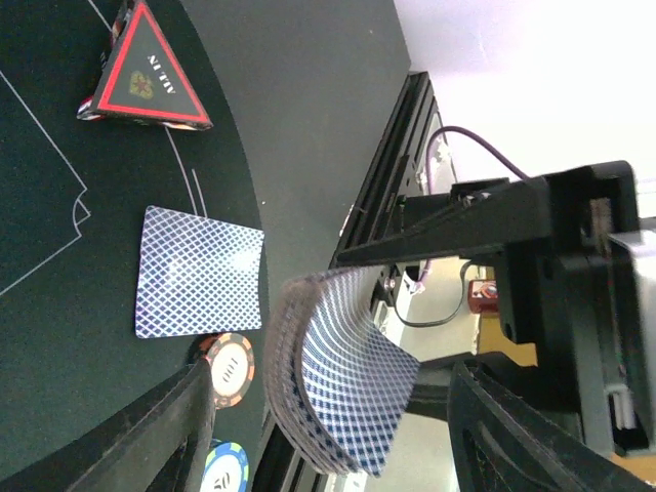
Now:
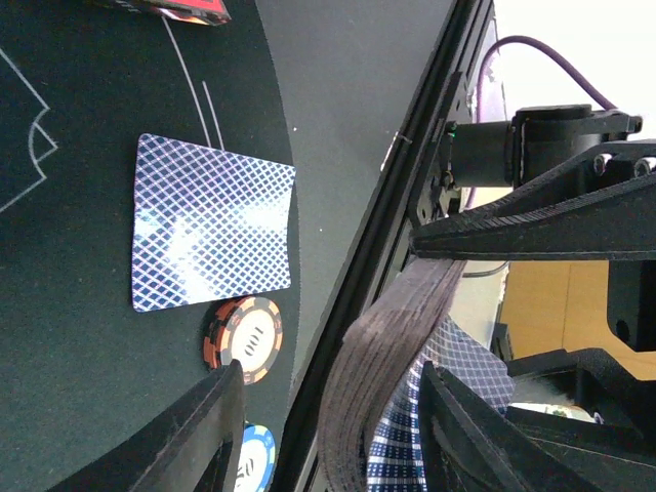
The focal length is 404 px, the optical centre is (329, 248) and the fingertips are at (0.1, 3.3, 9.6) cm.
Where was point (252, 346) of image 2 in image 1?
[229, 374]
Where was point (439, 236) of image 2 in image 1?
[354, 251]
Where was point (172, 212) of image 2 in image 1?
[167, 263]
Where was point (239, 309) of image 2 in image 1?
[218, 341]
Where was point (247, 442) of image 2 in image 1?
[222, 456]
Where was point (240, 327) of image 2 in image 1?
[218, 356]
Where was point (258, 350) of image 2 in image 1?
[234, 378]
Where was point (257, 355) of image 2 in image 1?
[233, 382]
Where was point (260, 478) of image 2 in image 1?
[236, 491]
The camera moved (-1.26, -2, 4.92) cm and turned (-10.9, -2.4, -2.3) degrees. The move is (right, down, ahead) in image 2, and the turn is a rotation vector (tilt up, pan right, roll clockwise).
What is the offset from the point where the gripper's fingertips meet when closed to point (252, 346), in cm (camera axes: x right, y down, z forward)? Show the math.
Match in image 1: (229, 374)
Lens distortion: small
Corrected for the turn = (229, 374) rotated by (10.9, 2.4, 2.3) degrees = (247, 289)
Shift in y = 289 - 346 = -57 px
Pixels from centre = 289 - 248 = 41 px
Depth = (focal length * move down - pixels from centre * move ahead) / shift = (404 * (-2) - 41 * 4.92) / (-57) = (-808 - 201.72) / (-57) = -1009.72 / (-57) = 17.7 cm
Right of the camera = (x - centre x) * depth / focal length = (252 - 329) * 17.7 / 404 = -3.4 cm
Down from the camera = (y - centre y) * depth / focal length = (346 - 248) * 17.7 / 404 = 4.3 cm
From the fingertips = (right, down, depth) - fingertips = (-3.4, 4.3, 17.7) - (0.1, 3.3, 9.6) = (-3.5, 1.0, 8.1) cm
Between the fingers? no
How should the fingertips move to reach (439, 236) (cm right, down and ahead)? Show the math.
Match in image 1: (354, 251)
Lens distortion: small
Corrected for the turn = (354, 251) rotated by (10.9, 2.4, 2.3) degrees = (373, 175)
Shift in x = 373 - 439 = -66 px
Pixels from centre = 373 - 329 = 44 px
Depth = (focal length * move right - pixels from centre * move ahead) / shift = (404 * (-1.26) - 44 * 4.92) / (-66) = (-509.04 - 216.48) / (-66) = -725.52 / (-66) = 11.0 cm
Right of the camera = (x - centre x) * depth / focal length = (439 - 329) * 11.0 / 404 = 3.0 cm
Down from the camera = (y - centre y) * depth / focal length = (236 - 248) * 11.0 / 404 = -0.3 cm
From the fingertips = (right, down, depth) - fingertips = (3.0, -0.3, 11.0) - (0.1, 3.3, 9.6) = (2.9, -3.6, 1.4) cm
Between the fingers? no
